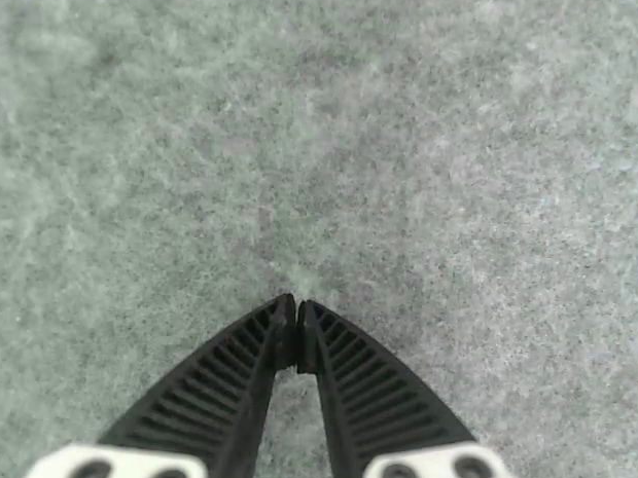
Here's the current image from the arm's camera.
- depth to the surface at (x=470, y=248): 0.140 metres.
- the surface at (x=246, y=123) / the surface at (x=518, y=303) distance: 0.097 metres.
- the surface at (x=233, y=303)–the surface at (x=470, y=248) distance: 0.072 metres.
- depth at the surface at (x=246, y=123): 0.134 metres.
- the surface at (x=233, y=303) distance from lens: 0.131 metres.
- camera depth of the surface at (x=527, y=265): 0.141 metres.
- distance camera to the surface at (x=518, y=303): 0.140 metres.
